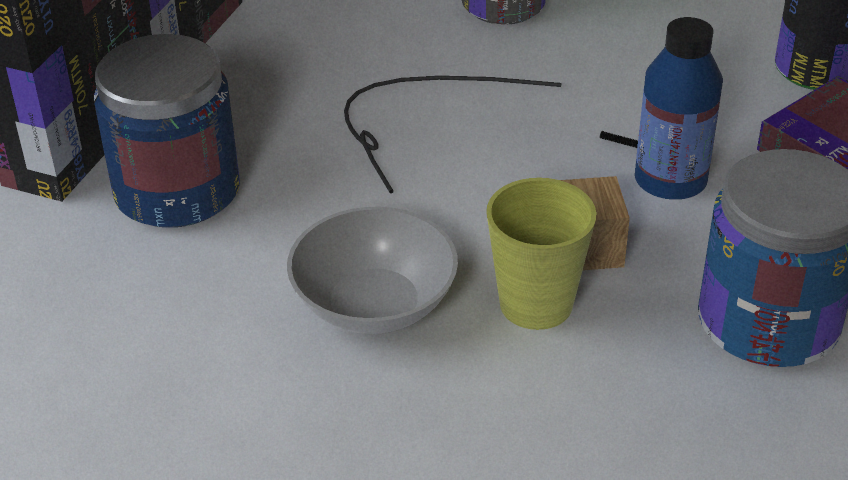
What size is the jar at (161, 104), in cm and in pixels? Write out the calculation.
Physical span ≈ 12.9 cm
Endpoints: (153, 35), (177, 226)
Apparent span = sqrt((177 - 153)^2 + (226 - 35)^2) = 193 px
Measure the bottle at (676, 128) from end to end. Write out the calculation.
Physical span ≈ 12.9 cm
Endpoints: (666, 198), (692, 17)
Apparent span = sqrt((692 - 666)^2 + (198 - 17)^2) = 183 px
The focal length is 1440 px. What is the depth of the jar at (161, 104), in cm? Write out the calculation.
Distance from the camera = focal length * physical span / apparent span = 1440 * 12.9 / 193 = 96.2 cm
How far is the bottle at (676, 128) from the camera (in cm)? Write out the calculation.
Distance from the camera = focal length * physical span / apparent span = 1440 * 12.9 / 183 = 101.5 cm
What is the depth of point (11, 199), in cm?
100.7
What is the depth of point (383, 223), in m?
0.942
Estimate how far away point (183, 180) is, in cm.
95.1
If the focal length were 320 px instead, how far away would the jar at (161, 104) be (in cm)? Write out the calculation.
Distance from the camera = focal length * physical span / apparent span = 320 * 12.9 / 193 = 21.4 cm
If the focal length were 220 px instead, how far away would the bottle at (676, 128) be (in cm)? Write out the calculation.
Distance from the camera = focal length * physical span / apparent span = 220 * 12.9 / 183 = 15.5 cm
